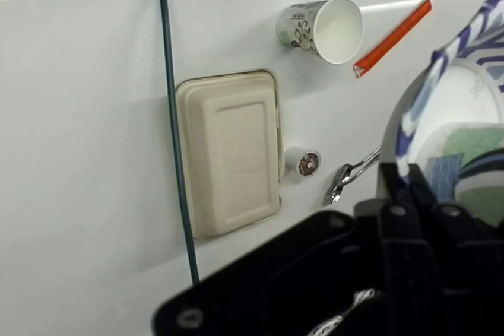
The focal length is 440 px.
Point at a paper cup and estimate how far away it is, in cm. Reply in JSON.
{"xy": [318, 25], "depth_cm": 60.4}
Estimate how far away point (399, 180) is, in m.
0.15
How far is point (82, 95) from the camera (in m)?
0.51
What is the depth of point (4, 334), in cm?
53.4
